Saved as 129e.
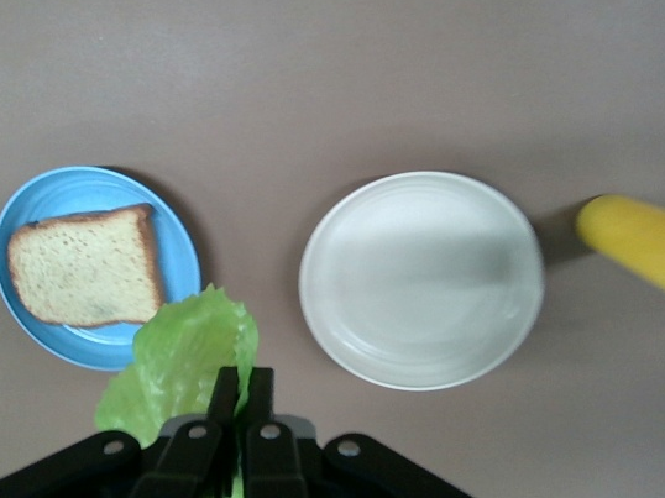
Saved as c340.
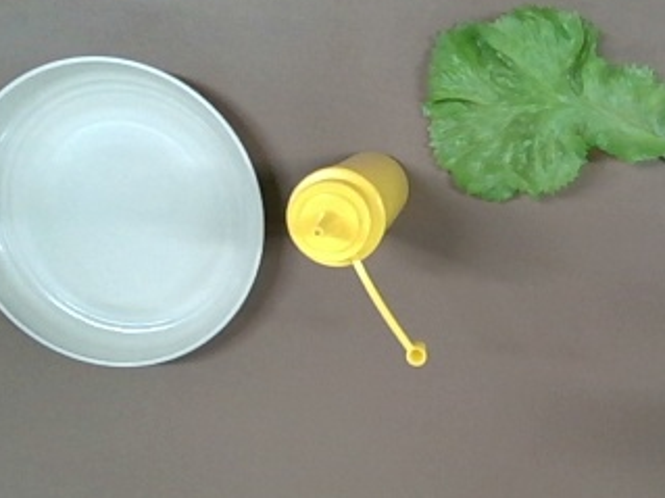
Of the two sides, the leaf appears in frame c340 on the right.
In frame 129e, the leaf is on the left.
